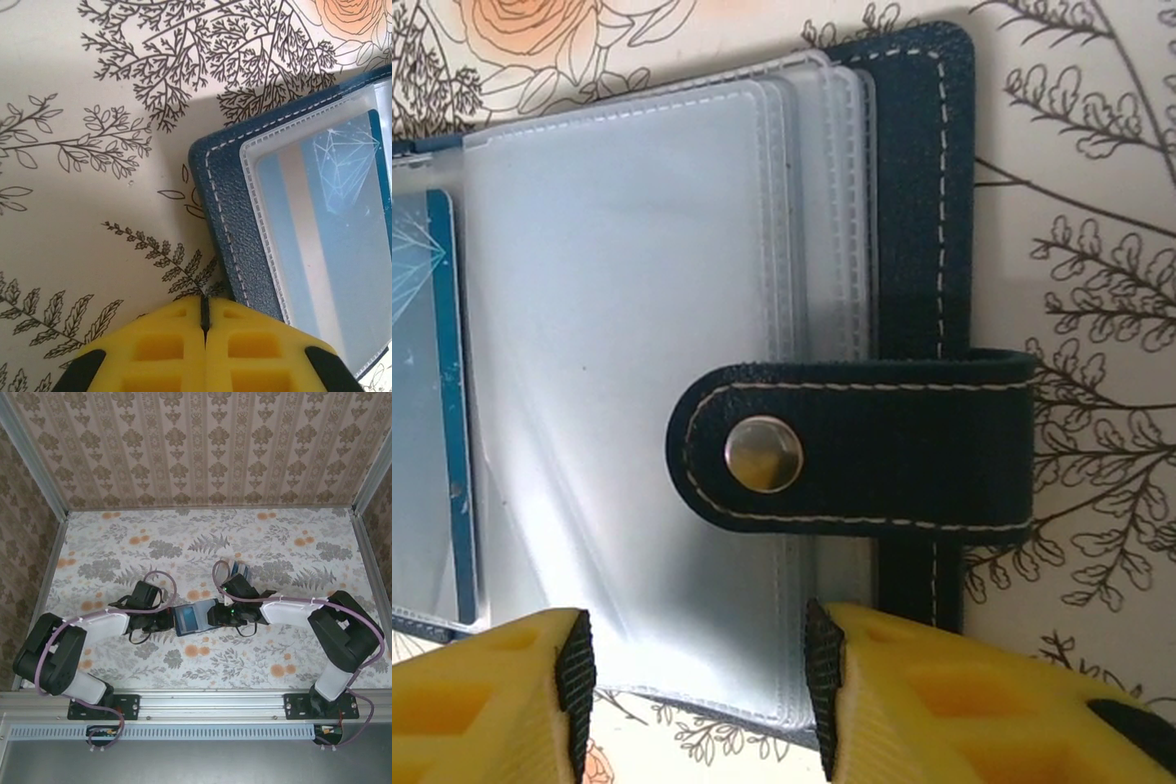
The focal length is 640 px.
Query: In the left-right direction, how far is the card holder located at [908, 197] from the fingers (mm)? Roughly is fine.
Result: 27 mm to the right
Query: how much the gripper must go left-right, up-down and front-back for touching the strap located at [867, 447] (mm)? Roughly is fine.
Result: 19 mm to the right / 34 mm up / 5 mm back
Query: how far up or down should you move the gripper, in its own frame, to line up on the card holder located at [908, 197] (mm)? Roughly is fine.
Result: 60 mm up
